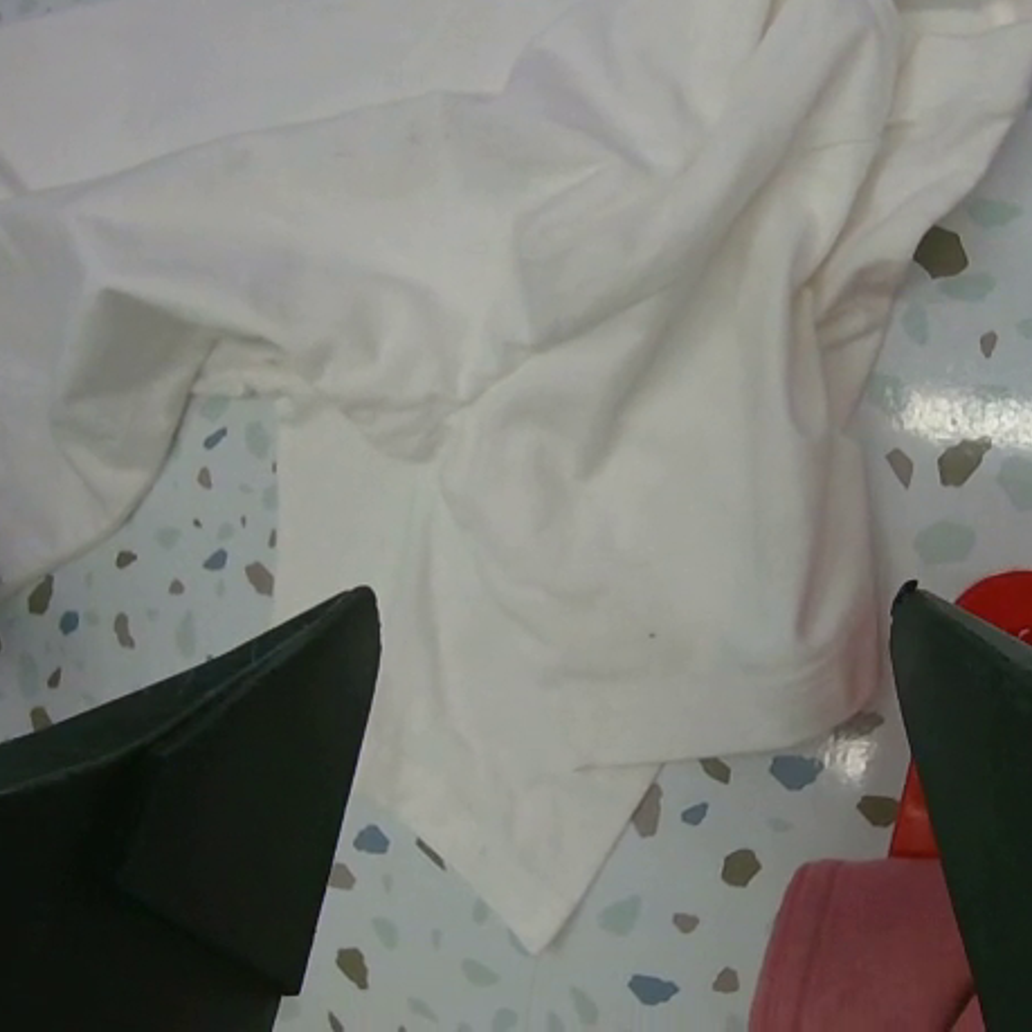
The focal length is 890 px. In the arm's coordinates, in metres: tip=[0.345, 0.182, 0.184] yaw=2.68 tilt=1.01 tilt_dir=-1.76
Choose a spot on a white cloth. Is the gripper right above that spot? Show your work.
White cloth: at (556, 228)
Where the gripper would land: (826, 594)
Error right in the image ≈ -0.085 m
Error up in the image ≈ 0.128 m
Image right, in the arm's axes = (cos(yaw), sin(yaw)) = (cos(2.68), sin(2.68)) = (-0.895, 0.445)
Image up, in the arm's axes = (-sin(yaw), cos(yaw)) = (-0.445, -0.895)
Move = error right * image right + error up * image up = -0.085 * (-0.895, 0.445) + 0.128 * (-0.445, -0.895) = (0.019, -0.152) m
New position = tip + move = (0.345, 0.182) + (0.019, -0.152) = (0.364, 0.030) m
Distance to move = sqrt(0.019^2 + (-0.152)^2) = 0.153 m
Lined up (within 0.02 m)? 0.153 >= 0.02, so no
